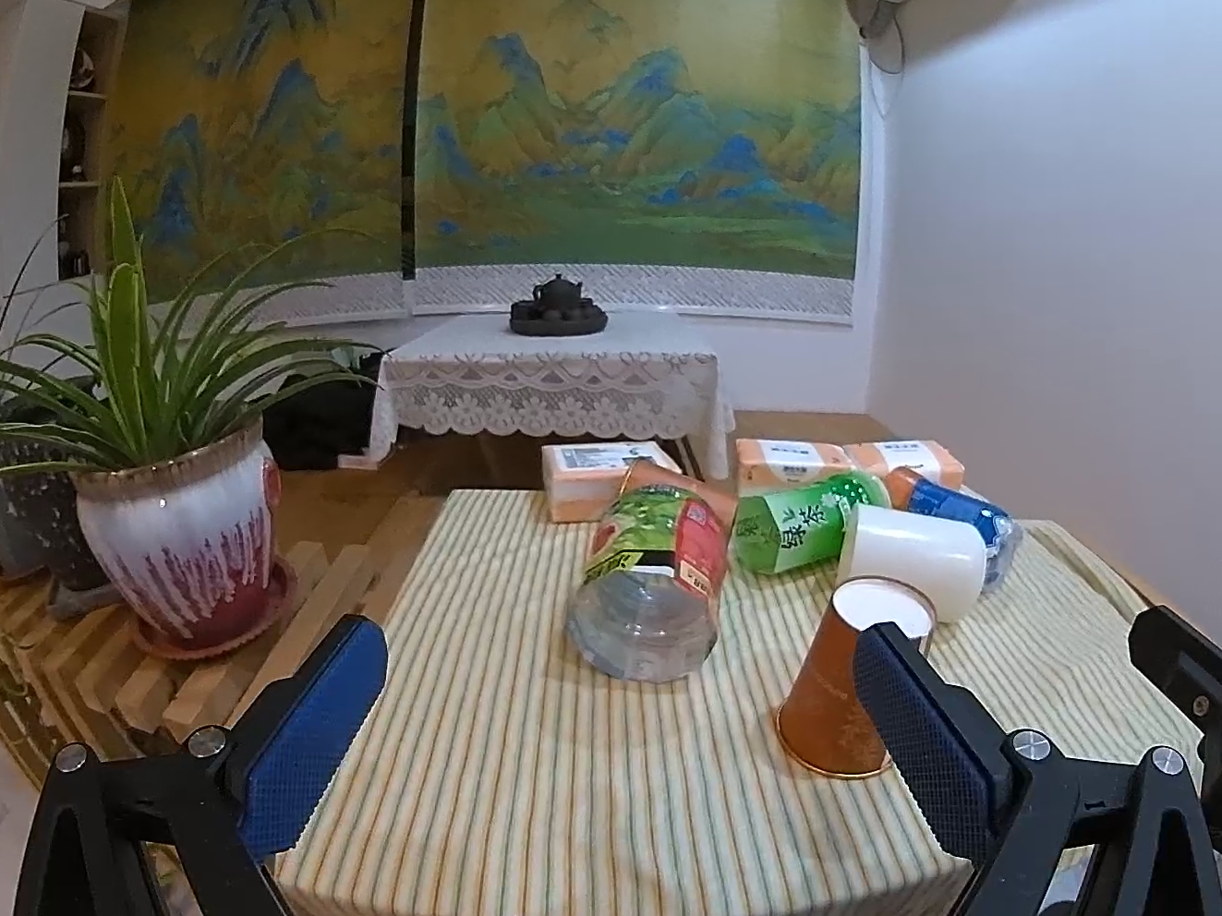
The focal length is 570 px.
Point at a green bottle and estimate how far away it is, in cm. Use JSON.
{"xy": [790, 529], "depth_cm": 38.7}
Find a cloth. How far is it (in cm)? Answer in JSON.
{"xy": [651, 825], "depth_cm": 21.5}
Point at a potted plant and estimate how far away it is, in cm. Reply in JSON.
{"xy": [179, 512], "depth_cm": 25.9}
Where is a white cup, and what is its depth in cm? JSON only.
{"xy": [938, 558], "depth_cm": 32.3}
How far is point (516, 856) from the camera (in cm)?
19.4
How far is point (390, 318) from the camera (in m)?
1.747
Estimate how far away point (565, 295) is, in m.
1.374
